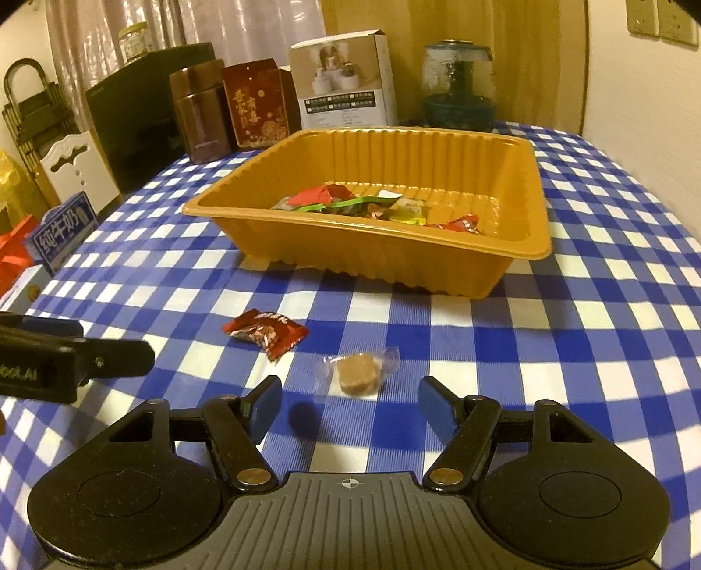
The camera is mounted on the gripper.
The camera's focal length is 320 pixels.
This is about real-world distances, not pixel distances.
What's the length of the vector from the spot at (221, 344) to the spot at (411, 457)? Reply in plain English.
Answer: Going straight from the spot at (221, 344) to the spot at (411, 457) covers 14.9 cm.
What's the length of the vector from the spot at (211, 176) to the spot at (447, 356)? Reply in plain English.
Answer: Going straight from the spot at (211, 176) to the spot at (447, 356) covers 47.5 cm.
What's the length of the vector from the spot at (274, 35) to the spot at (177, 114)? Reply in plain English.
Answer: Going straight from the spot at (274, 35) to the spot at (177, 114) covers 103.4 cm.
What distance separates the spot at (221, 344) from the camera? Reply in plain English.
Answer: The camera is separated from the spot at (221, 344) by 21.9 cm.
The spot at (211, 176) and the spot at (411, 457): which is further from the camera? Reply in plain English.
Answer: Ranking the spot at (211, 176) and the spot at (411, 457) by depth, the farther comes out as the spot at (211, 176).
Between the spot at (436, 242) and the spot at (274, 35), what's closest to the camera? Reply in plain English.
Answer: The spot at (436, 242) and the spot at (274, 35) differ in depth, and the closer of them is the spot at (436, 242).
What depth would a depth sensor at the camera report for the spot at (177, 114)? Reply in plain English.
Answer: The camera sees the spot at (177, 114) at a depth of 47.7 cm.
